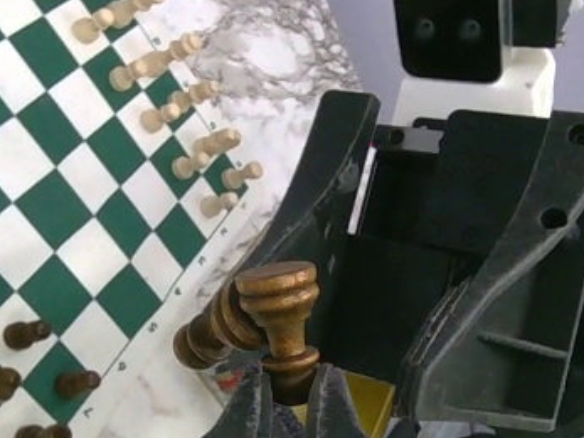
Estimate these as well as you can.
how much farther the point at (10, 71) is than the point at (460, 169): 19.9 cm
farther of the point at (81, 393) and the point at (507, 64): the point at (81, 393)
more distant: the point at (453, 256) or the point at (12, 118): the point at (12, 118)
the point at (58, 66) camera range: 48.4 cm
